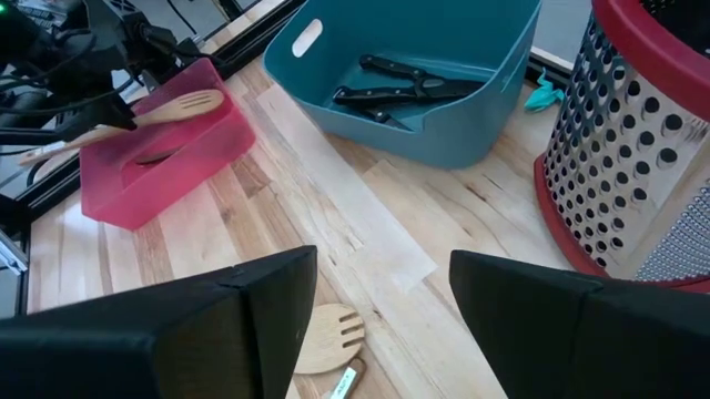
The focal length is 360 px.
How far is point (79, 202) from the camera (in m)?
0.619
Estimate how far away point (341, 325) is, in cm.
34.7
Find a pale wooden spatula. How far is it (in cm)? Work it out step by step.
Location: (334, 338)
Edges: (324, 372), (344, 305)
Apparent size = √((344 − 324)² + (372 − 305)²) = 70 px
Actual size ≈ 6.3 cm
Depth = focal length × actual size ÷ apparent size = 360 × 6.3 ÷ 70 = 32.4 cm
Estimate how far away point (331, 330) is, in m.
0.348
